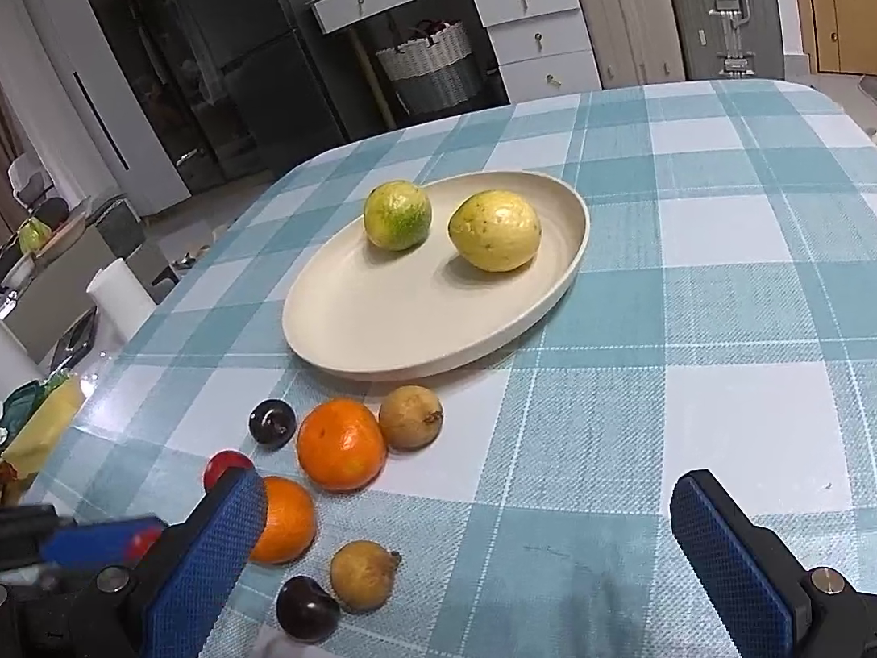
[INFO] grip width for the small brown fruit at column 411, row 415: 3.0 cm.
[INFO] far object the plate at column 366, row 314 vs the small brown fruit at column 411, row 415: The plate.
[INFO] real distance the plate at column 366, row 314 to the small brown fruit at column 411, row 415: 12.6 cm.
